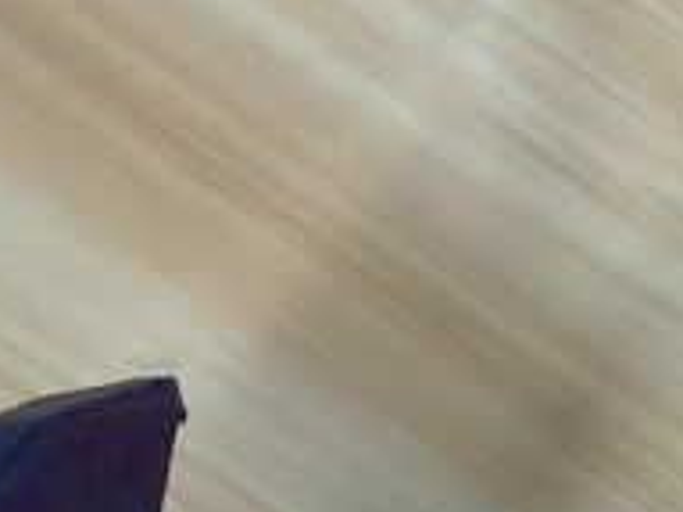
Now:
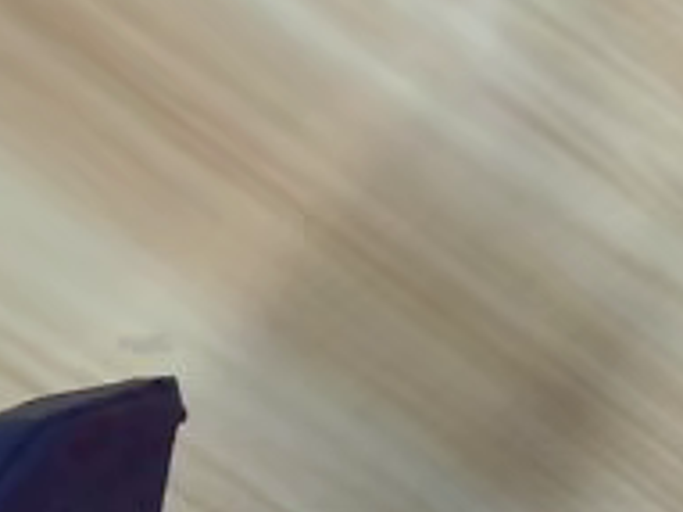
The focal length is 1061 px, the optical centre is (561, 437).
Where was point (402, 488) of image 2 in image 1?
[405, 503]
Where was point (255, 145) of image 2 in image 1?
[263, 171]
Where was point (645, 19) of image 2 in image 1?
[640, 49]
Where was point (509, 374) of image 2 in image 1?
[509, 391]
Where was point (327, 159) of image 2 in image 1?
[332, 184]
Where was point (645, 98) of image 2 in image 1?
[640, 125]
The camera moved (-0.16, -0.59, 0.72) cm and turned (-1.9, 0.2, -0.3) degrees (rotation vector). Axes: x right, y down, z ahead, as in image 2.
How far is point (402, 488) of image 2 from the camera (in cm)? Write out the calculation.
Match in image 1: (405, 503)
Lens distortion: small
Corrected for the turn = (405, 503) rotated by (1.9, -0.2, 0.3) degrees = (401, 467)
Parallax in y = 467 - 488 = -21 px
Pixels from centre = 467 - 437 = 30 px
Depth = (focal length * move down - pixels from centre * move ahead) / parallax = (1061 * (-0.59) - 30 * 0.72) / (-21) = (-625.99 - 21.6) / (-21) = -647.59 / (-21) = 30.8 cm
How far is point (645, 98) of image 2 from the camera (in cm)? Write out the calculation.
Match in image 1: (640, 125)
Lens distortion: small
Corrected for the turn = (640, 125) rotated by (1.9, -0.2, 0.3) degrees = (639, 87)
Parallax in y = 87 - 98 = -11 px
Pixels from centre = 87 - 437 = -350 px
Depth = (focal length * move down - pixels from centre * move ahead) / parallax = (1061 * (-0.59) - (-350) * 0.72) / (-11) = (-625.99 - (-252)) / (-11) = -373.99 / (-11) = 34.0 cm
